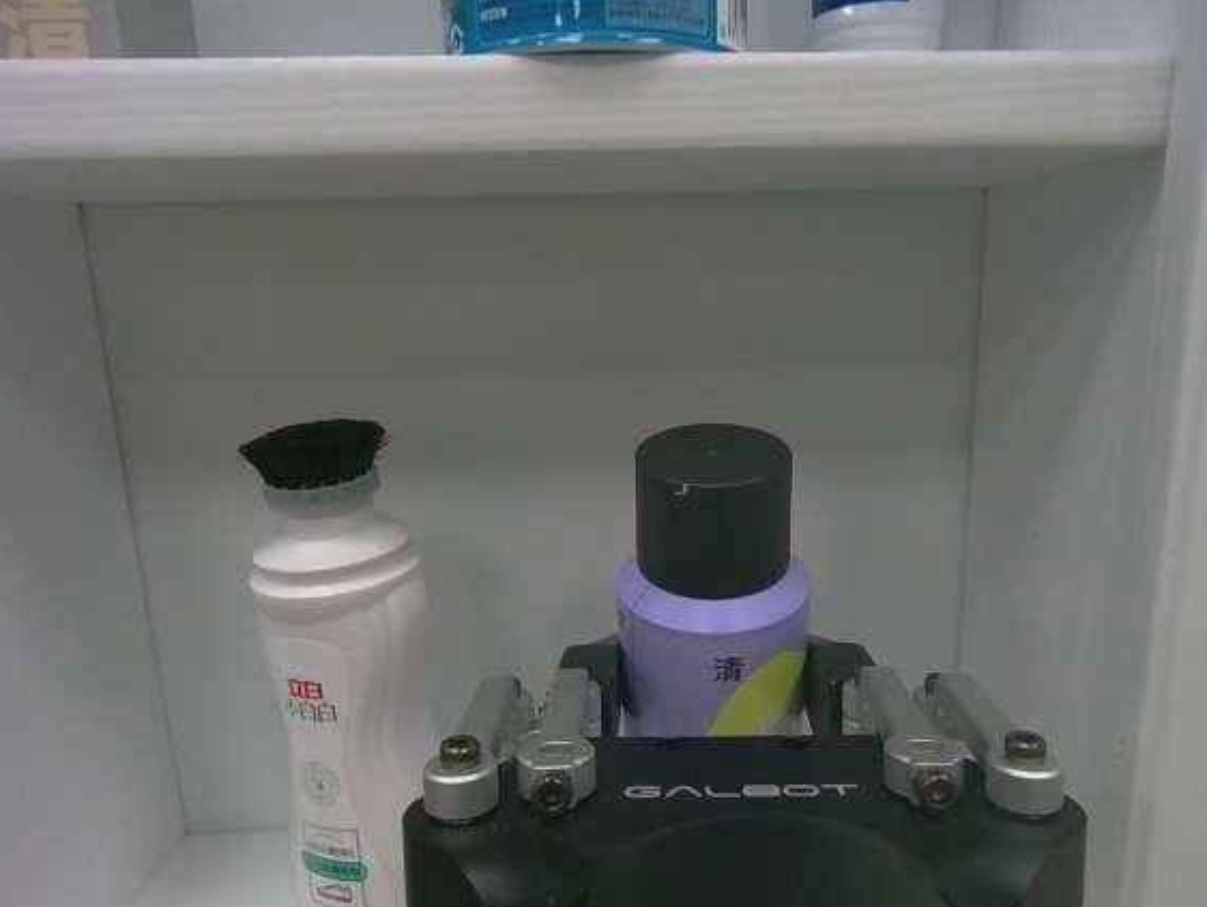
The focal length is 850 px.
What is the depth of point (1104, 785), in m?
0.202
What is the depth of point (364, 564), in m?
0.201
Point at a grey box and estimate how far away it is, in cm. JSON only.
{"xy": [56, 1], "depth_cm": 17.6}
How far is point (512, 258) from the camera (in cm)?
26.0
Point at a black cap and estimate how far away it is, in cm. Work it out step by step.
Pixel: (310, 456)
Endpoints: (252, 464), (381, 446)
Size in the image = √((381 − 252)² + (464 − 446)²) = 130 px
True size ≈ 3.0 cm
Depth = focal length × true size ÷ size in the image = 850 × 3.0 ÷ 130 = 19.6 cm
